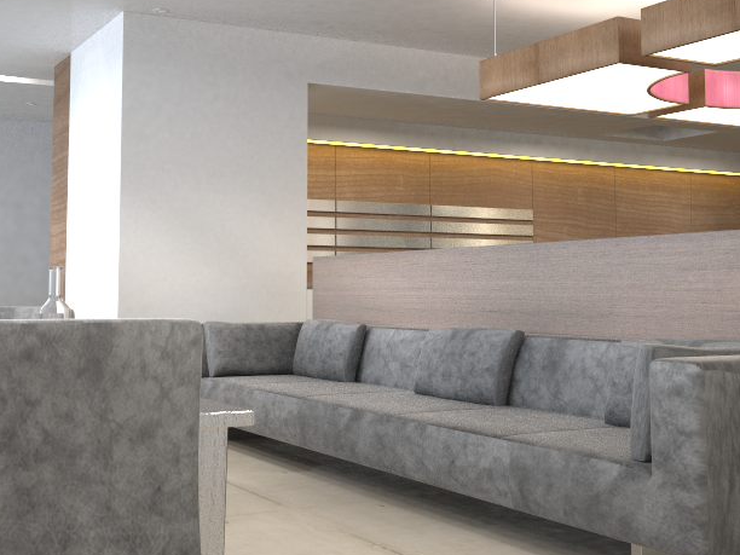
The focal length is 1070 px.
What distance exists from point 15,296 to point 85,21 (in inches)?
179

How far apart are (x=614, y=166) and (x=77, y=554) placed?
928cm

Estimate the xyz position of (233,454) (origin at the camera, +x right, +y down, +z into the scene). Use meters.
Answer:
(-0.67, 0.87, 5.32)

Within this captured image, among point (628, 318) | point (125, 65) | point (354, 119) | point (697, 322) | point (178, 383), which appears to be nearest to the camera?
point (178, 383)

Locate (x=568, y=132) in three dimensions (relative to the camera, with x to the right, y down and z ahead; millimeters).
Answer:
(1710, -1251, 9197)

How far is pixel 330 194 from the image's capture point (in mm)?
8515

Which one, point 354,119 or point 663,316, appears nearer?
point 663,316

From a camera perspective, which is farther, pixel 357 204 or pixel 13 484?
pixel 357 204

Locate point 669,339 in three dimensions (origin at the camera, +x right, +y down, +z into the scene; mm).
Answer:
(992, 202, 3603)

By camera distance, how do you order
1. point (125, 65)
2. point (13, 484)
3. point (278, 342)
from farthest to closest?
point (125, 65)
point (278, 342)
point (13, 484)

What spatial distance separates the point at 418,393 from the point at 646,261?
1.25 meters

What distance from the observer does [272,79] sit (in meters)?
6.86

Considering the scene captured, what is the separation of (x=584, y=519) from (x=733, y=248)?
1.15m

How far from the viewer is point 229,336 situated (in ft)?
19.1

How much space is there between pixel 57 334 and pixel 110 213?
554cm

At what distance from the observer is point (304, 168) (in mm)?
6966

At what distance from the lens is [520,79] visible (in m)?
5.75

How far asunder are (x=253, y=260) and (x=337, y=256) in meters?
0.86

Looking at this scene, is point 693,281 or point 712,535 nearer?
point 712,535

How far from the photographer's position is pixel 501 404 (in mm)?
4331

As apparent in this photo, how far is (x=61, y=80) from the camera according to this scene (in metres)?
7.76

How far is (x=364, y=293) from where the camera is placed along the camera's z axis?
585cm

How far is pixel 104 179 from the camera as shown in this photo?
6.65 metres
